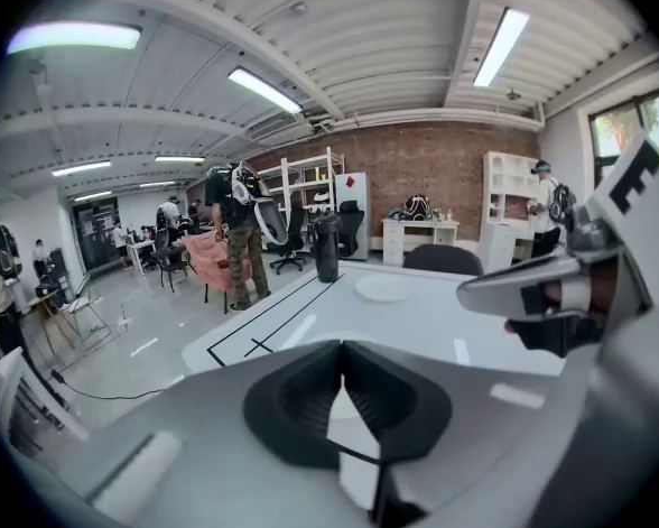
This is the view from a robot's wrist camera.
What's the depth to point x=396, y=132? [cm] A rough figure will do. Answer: 243
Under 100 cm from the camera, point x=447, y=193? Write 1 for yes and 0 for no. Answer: 0
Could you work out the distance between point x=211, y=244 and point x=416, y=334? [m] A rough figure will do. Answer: 2.44
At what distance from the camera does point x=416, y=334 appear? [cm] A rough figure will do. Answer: 29
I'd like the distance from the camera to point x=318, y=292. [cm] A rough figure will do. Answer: 48
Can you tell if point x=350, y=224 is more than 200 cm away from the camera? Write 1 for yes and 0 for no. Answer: 1
